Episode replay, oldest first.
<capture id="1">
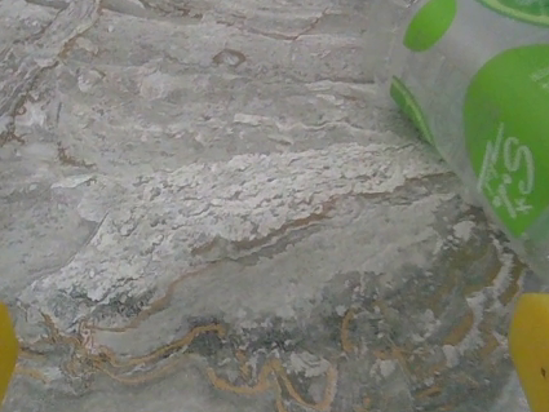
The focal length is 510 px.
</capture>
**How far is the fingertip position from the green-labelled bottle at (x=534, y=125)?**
9.6cm.

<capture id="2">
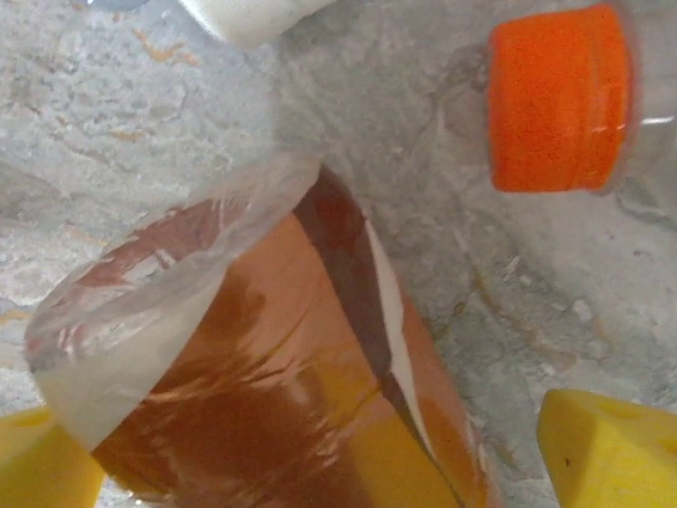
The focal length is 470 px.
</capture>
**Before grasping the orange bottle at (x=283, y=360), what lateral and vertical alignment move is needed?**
Left 0.5cm, then up 3.6cm.

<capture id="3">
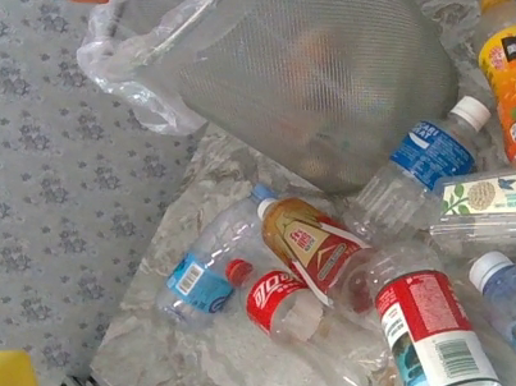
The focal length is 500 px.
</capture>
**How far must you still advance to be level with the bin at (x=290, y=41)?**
31.7cm.

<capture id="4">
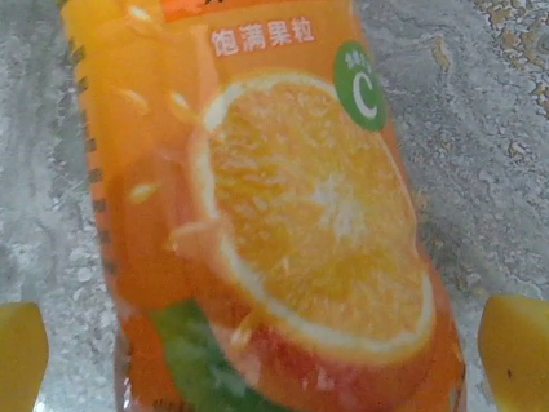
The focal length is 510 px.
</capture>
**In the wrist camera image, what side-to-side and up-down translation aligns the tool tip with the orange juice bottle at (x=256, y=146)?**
Left 0.1cm, then up 3.9cm.

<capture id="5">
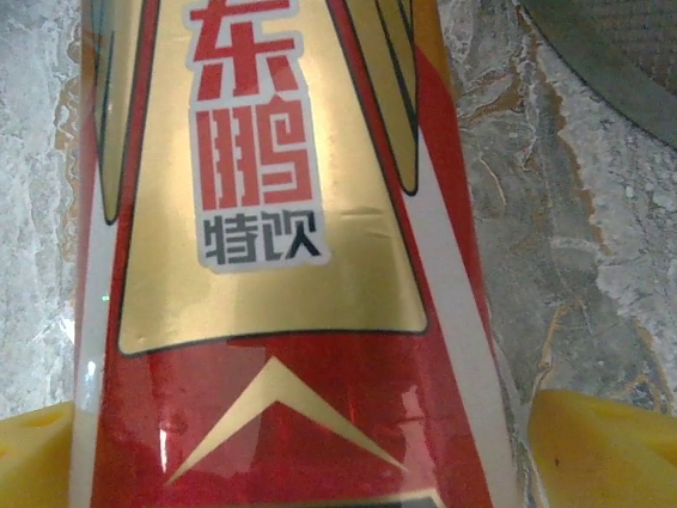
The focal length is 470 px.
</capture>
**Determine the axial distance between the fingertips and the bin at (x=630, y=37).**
4.6cm.

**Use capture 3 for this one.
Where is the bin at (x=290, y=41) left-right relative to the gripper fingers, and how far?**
Right 0.9cm.

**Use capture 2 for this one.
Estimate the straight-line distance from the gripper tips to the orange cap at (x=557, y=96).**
7.1cm.

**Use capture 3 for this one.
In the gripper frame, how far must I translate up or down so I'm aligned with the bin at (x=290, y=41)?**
Up 0.7cm.

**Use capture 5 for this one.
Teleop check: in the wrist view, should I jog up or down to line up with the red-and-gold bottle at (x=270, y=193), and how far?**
Up 5.2cm.

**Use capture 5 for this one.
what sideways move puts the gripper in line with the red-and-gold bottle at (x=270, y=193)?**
Left 0.7cm.

